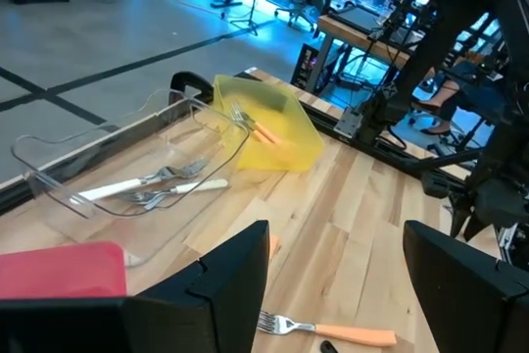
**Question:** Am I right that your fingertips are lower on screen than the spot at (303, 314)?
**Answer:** No.

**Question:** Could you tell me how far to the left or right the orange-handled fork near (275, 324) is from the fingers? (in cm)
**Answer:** Left 5.0 cm.

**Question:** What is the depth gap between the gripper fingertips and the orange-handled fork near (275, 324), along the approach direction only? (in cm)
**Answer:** ~20.6 cm.

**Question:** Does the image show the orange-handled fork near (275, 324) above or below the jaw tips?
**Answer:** Below.

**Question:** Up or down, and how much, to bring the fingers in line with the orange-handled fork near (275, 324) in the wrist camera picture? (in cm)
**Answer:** Down 24.1 cm.

